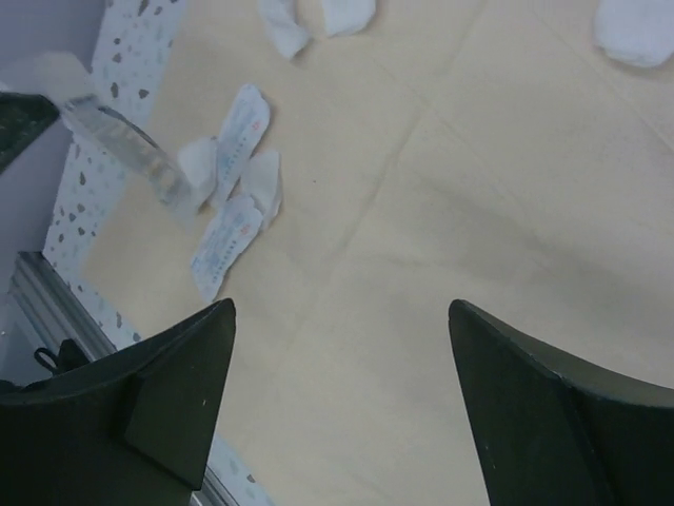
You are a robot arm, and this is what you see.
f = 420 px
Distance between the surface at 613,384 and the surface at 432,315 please Around 20.9 centimeters.
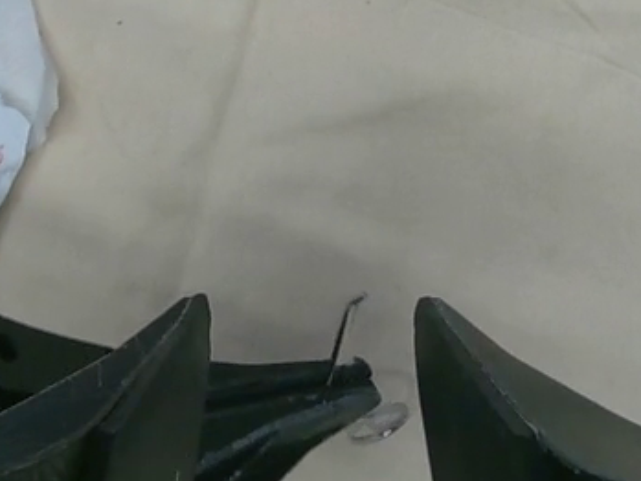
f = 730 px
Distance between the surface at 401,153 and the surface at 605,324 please Around 9.3 centimeters.
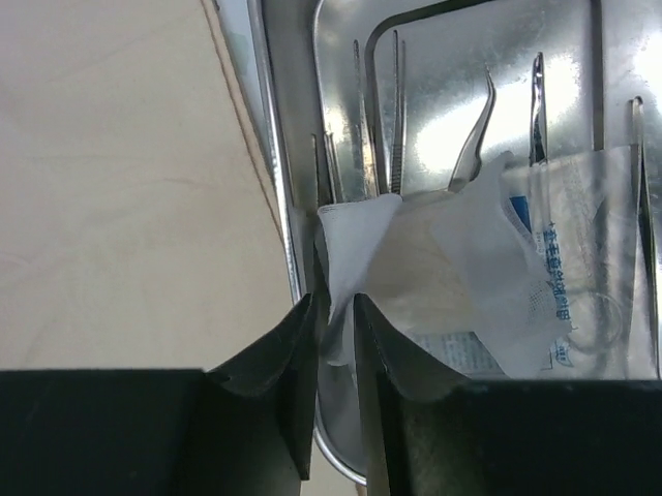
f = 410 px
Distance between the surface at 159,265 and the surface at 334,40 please Around 16.6 centimeters.
